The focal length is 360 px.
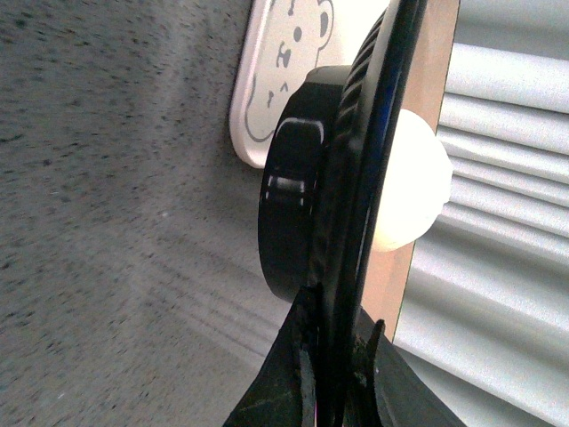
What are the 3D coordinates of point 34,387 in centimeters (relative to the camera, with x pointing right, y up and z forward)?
(-10.9, -7.4, 15.2)

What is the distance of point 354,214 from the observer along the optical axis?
0.067 meters

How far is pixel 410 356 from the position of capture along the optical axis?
1.607 ft

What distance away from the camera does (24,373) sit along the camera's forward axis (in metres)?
0.145

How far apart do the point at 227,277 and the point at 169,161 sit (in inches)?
4.94

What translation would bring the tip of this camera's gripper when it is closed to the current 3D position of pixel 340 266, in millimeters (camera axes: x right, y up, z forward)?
(3, 13, -31)

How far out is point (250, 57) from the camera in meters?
0.192

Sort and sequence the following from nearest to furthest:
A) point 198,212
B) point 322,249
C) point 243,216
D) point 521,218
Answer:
point 322,249, point 198,212, point 243,216, point 521,218

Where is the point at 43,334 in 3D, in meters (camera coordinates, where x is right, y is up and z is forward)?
(-0.102, -0.049, 0.147)

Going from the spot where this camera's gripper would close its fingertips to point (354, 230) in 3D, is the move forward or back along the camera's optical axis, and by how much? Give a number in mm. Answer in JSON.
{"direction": "back", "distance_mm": 33}

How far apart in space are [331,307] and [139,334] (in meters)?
0.169

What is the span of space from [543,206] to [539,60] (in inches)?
5.91

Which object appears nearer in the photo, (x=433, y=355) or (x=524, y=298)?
(x=524, y=298)

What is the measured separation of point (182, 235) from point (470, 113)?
1.135 ft

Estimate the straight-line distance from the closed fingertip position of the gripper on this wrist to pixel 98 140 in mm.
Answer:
106

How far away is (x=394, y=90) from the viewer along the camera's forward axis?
0.212ft

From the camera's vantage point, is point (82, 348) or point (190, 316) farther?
point (190, 316)

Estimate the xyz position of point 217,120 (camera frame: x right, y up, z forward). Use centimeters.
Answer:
(-3.9, 5.6, 20.4)

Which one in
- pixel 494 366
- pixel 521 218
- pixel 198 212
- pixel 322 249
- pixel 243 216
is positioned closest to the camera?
pixel 322 249

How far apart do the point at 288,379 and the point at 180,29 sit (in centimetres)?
15.6

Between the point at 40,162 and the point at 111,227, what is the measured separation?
45 millimetres

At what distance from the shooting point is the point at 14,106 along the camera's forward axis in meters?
0.111

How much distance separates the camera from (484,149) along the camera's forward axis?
387mm

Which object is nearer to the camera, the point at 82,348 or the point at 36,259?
the point at 36,259

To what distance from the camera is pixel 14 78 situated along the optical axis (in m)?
0.109

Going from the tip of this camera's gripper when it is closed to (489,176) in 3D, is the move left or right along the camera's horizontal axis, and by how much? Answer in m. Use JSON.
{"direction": "right", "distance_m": 0.220}

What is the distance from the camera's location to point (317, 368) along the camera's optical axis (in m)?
0.074
